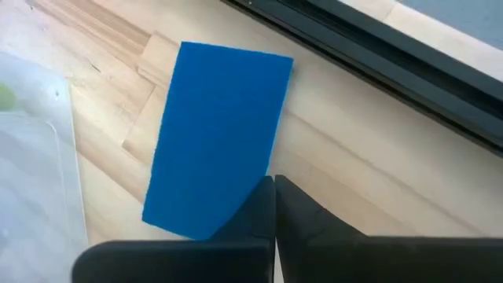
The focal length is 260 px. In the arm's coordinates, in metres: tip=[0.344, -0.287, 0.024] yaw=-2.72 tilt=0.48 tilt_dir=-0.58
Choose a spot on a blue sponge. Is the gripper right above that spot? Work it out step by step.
Blue sponge: at (229, 82)
Spot straight below the gripper: (283, 179)
Error right in the image ≈ -0.026 m
Error up in the image ≈ 0.052 m
Image right, in the arm's axes = (cos(yaw), sin(yaw)) = (cos(-2.72), sin(-2.72)) = (-0.912, -0.409)
Image up, in the arm's axes = (-sin(yaw), cos(yaw)) = (0.409, -0.912)
Move = error right * image right + error up * image up = -0.026 * (-0.912, -0.409) + 0.052 * (0.409, -0.912) = (0.045, -0.037) m
New position = tip + move = (0.344, -0.287) + (0.045, -0.037) = (0.389, -0.324) m
Distance to move = sqrt(0.045^2 + (-0.037)^2) = 0.058 m
Lined up (within 0.02 m)? 0.058 >= 0.02, so no
